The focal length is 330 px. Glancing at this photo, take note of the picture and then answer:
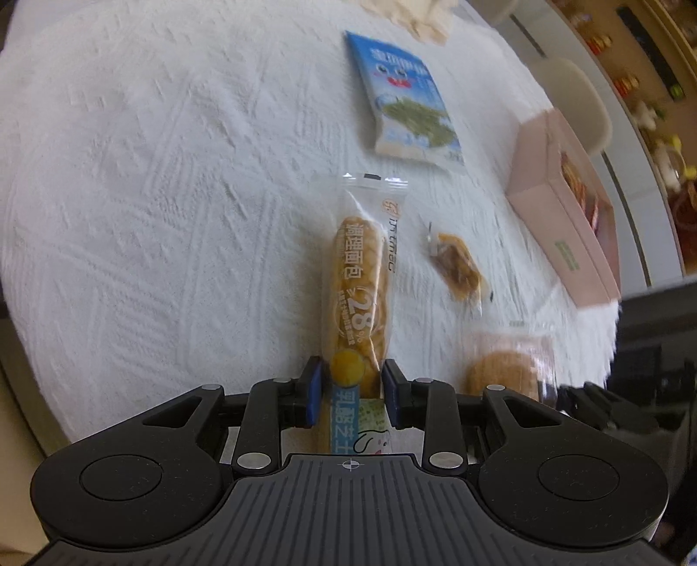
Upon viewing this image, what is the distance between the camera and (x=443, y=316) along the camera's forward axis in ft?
0.704

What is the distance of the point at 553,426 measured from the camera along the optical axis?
0.067 m

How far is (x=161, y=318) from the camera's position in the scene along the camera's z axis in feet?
0.426

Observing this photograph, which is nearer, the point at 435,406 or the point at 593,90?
the point at 435,406

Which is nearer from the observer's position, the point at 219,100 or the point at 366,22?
the point at 219,100

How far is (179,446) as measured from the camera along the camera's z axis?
6.1 cm

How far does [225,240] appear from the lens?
153 mm

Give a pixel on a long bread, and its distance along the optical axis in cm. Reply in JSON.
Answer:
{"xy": [357, 283], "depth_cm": 14.3}

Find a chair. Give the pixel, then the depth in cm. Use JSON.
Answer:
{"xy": [571, 96], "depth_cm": 74.3}

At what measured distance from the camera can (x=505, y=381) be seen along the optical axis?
0.197m

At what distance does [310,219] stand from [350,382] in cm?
9.3

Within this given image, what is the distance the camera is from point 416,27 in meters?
0.300

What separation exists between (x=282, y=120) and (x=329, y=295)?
0.118 meters

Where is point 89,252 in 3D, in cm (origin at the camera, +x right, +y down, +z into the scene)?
(-12.1, -1.7, 11.6)

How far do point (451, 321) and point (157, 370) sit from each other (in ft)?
0.596

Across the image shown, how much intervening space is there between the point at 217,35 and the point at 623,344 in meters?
3.417

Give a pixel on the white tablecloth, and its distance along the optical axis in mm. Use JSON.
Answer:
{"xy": [153, 195], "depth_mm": 136}

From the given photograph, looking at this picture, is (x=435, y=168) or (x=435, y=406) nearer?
(x=435, y=406)

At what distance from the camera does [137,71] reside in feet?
0.448

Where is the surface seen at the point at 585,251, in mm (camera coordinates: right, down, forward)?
(257, -42, 286)
